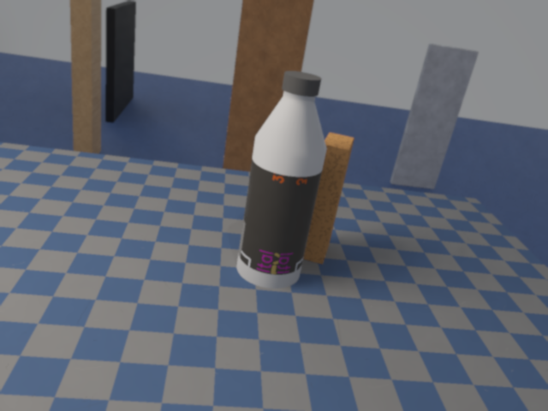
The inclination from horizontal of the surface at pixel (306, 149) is 65°.
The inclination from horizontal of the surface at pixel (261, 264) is 90°.
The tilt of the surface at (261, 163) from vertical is 0°.
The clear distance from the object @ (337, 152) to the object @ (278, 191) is 11 mm.
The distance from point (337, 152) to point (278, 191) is 78 mm.
